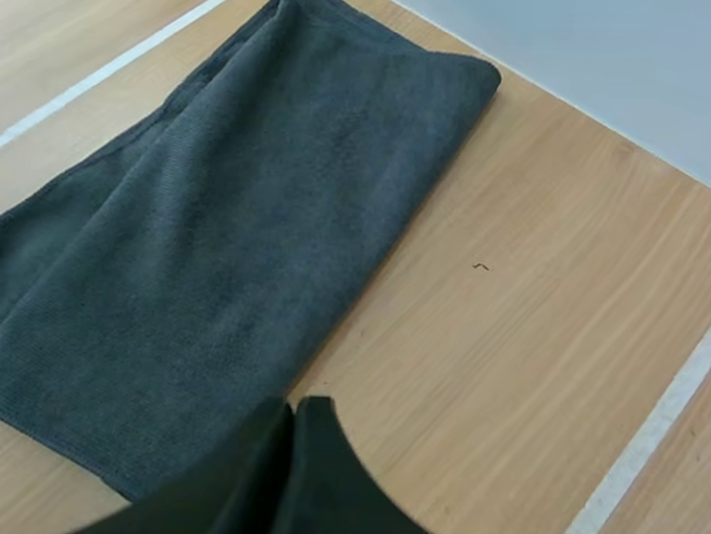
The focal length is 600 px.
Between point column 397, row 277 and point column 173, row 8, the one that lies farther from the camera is point column 173, row 8.
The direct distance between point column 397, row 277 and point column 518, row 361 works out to 86 mm.
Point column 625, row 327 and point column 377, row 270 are 147 mm apart.
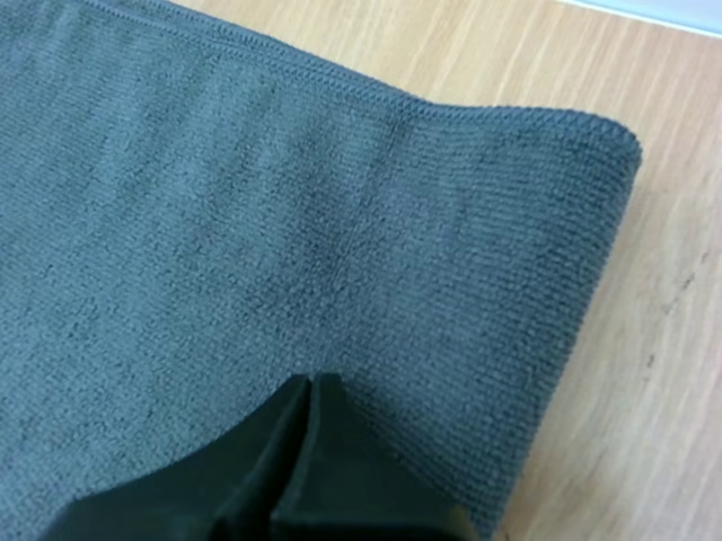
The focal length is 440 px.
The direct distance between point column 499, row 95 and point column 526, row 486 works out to 107 mm.
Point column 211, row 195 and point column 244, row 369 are 53 mm apart.
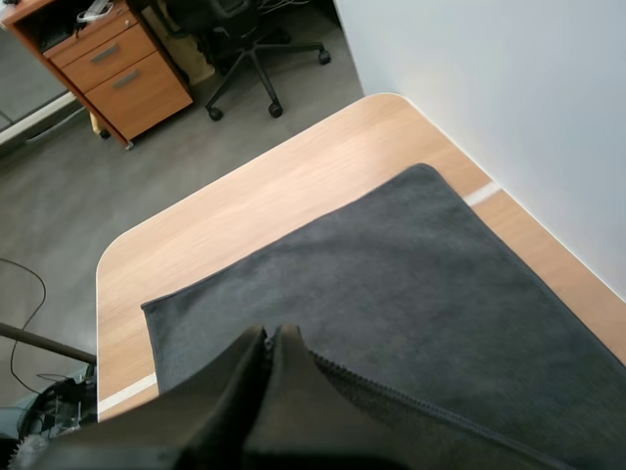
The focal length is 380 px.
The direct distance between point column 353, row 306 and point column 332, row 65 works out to 1726 mm.
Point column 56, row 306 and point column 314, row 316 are 1657 mm apart.
